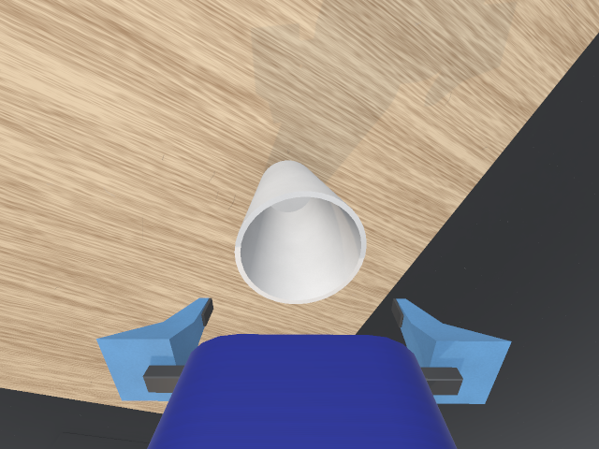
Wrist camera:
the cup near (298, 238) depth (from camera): 21.8cm
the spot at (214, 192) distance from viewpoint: 24.1cm
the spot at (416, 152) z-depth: 24.6cm
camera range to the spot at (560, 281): 147.6cm
